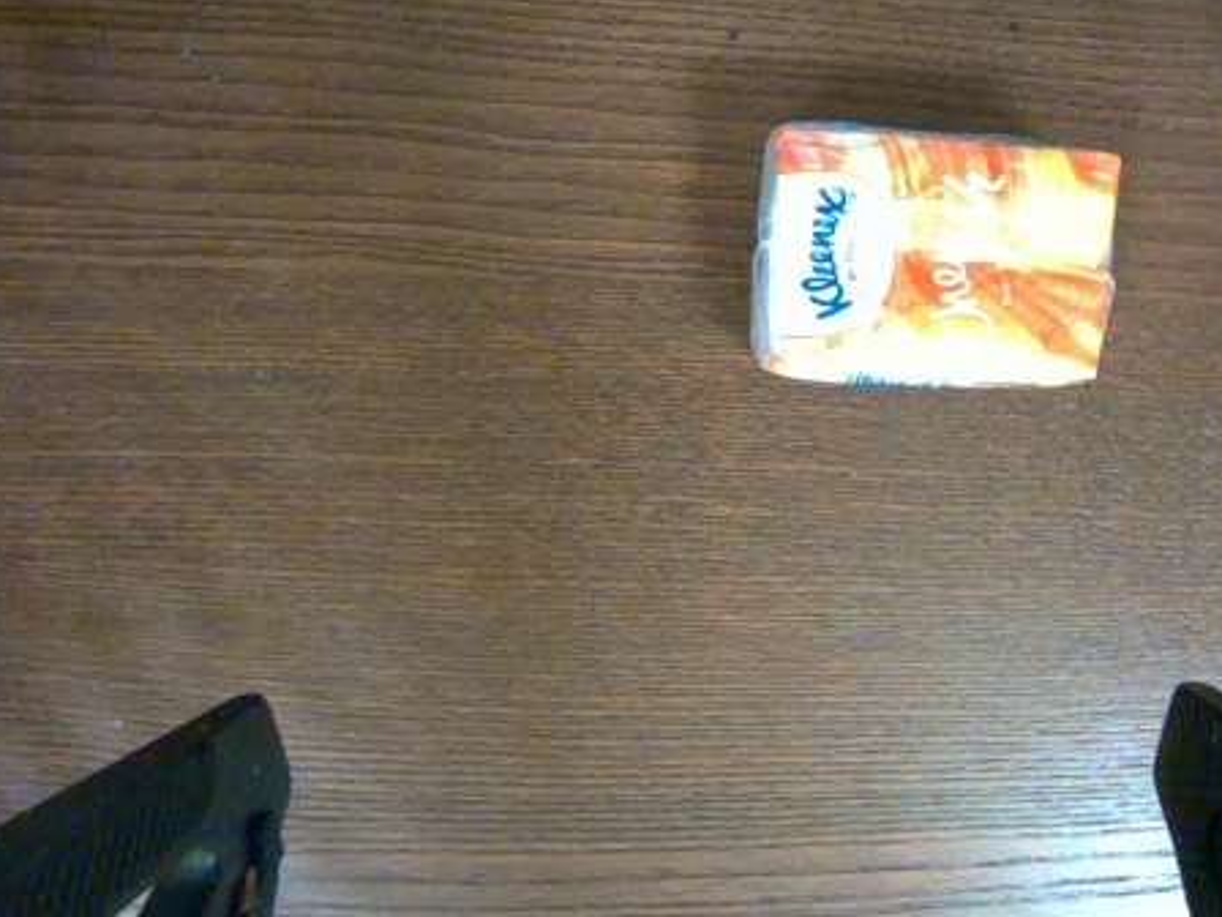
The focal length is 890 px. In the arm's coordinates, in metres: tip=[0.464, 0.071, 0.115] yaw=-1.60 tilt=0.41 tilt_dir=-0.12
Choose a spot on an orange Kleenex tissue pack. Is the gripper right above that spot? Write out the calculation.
Orange Kleenex tissue pack: at (934, 285)
Going straight down, the gripper lands at: (703, 540)
Offset right in the image ≈ 0.048 m
Offset up in the image ≈ 0.059 m
Image right, in the arm's axes = (cos(yaw), sin(yaw)) = (cos(-1.60), sin(-1.60)) = (-0.029, -1.000)
Image up, in the arm's axes = (-sin(yaw), cos(yaw)) = (1.000, -0.029)
Move = offset right × image right + offset up × image up = 0.048 × (-0.029, -1.000) + 0.059 × (1.000, -0.029) = (0.058, -0.050) m
Target = tip + move = (0.464, 0.071) + (0.058, -0.050) = (0.522, 0.021) m
Distance to move = √(0.058² + (-0.050)²) = 0.077 m
Lined up (within 0.02 m)? 0.077 ≥ 0.02, so no
